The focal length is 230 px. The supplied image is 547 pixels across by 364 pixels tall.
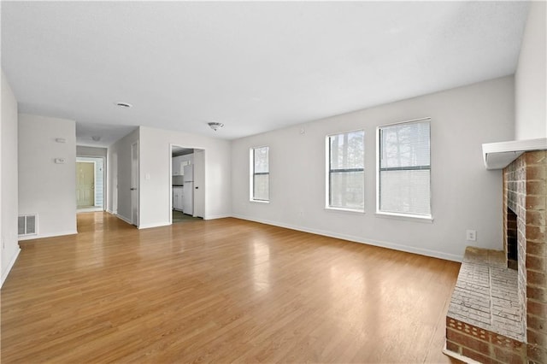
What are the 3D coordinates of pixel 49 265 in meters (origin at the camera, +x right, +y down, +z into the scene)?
(-3.02, 1.12, 3.10)

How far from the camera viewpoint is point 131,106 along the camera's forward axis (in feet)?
13.2

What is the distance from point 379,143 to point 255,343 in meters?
3.65

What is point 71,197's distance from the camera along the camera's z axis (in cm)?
491

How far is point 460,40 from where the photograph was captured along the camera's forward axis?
2150 millimetres

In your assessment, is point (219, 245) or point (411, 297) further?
point (219, 245)

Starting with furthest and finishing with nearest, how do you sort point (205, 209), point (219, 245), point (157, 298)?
point (205, 209)
point (219, 245)
point (157, 298)

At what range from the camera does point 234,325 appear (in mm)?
1809

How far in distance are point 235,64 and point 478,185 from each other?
11.3 ft

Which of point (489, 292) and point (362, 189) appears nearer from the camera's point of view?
point (489, 292)

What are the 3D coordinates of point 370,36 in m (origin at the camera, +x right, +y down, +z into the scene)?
(0.87, -1.31, 2.07)

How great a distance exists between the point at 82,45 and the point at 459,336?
390cm

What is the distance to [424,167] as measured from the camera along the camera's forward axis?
11.7 ft

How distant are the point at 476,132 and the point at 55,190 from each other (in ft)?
24.4

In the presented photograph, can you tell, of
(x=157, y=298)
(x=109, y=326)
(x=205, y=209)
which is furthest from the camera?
(x=205, y=209)

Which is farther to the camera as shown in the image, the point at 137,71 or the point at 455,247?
the point at 455,247

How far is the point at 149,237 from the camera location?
4668 millimetres

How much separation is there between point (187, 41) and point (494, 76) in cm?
364

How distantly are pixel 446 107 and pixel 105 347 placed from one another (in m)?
4.58

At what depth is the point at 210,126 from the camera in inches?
205

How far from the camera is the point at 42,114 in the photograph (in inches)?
177

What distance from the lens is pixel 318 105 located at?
3994mm

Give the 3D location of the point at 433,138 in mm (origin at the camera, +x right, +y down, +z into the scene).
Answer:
(2372, -639, 3404)
